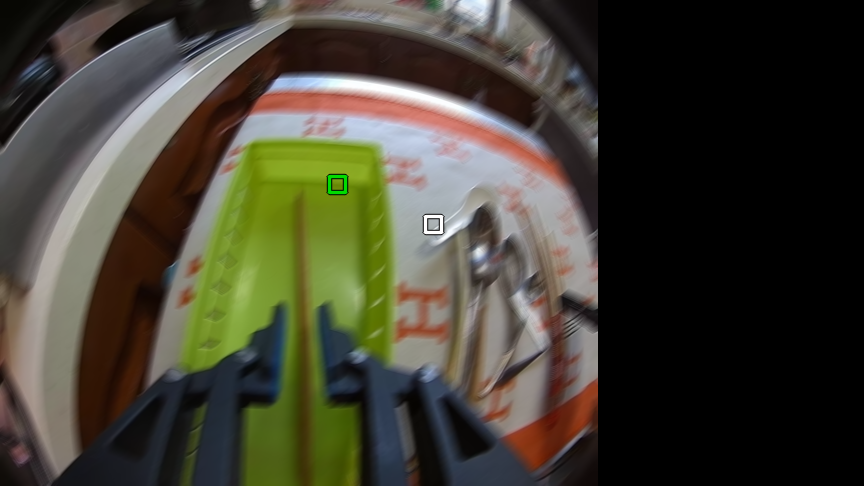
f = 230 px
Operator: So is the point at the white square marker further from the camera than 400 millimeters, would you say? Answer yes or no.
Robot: no
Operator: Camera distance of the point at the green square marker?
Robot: 213 millimeters from the camera.
